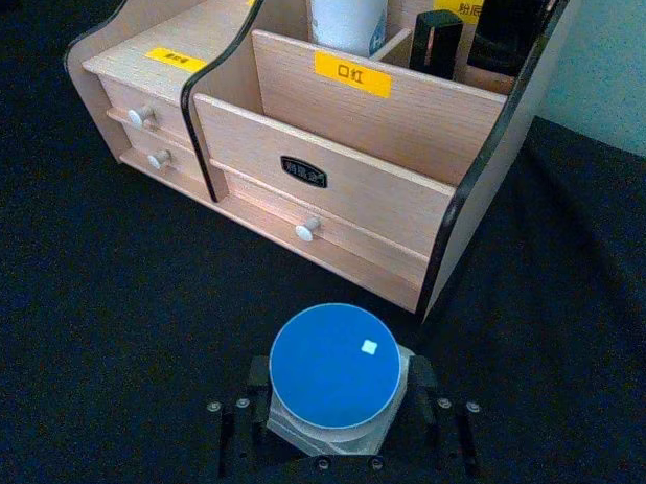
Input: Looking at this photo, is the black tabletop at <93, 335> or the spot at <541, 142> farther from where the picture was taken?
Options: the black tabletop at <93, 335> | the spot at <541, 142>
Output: the spot at <541, 142>
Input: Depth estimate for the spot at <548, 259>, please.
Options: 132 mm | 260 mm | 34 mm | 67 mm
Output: 260 mm
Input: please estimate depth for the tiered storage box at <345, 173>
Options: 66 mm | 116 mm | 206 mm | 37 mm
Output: 206 mm
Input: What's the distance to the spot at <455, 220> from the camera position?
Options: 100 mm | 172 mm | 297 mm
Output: 172 mm
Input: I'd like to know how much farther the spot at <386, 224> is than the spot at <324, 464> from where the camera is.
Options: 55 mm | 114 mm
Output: 114 mm
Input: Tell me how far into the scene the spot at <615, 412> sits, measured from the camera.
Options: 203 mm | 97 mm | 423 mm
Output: 203 mm
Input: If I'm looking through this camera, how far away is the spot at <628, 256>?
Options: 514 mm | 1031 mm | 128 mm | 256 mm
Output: 256 mm
